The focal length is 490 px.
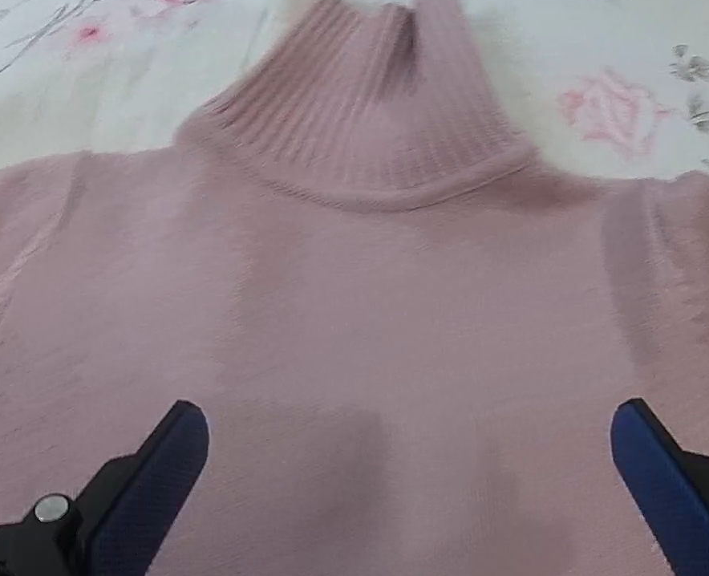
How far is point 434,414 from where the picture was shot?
187mm

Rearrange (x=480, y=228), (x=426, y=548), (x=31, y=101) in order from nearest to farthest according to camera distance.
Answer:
1. (x=426, y=548)
2. (x=480, y=228)
3. (x=31, y=101)

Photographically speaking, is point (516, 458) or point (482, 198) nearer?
point (516, 458)

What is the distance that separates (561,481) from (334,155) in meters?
0.184

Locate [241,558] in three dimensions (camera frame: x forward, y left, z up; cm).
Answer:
(16.3, 4.5, -10.2)

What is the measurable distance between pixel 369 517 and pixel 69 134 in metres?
0.262

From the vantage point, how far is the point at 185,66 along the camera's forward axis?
0.271 meters

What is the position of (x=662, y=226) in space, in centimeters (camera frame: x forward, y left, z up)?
(20.1, -14.7, 2.9)

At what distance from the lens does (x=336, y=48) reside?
0.900 ft

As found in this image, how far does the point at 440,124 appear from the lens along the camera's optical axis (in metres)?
0.225

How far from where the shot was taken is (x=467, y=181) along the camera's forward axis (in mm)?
221

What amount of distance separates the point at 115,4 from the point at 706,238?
0.410 metres

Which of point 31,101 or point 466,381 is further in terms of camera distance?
point 31,101

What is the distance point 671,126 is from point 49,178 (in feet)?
1.223

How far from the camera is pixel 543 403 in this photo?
0.610 feet

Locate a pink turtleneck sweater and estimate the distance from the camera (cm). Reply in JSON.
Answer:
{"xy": [407, 266], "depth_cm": 21.7}

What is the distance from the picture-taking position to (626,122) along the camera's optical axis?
0.251 m

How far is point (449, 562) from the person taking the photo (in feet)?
0.531
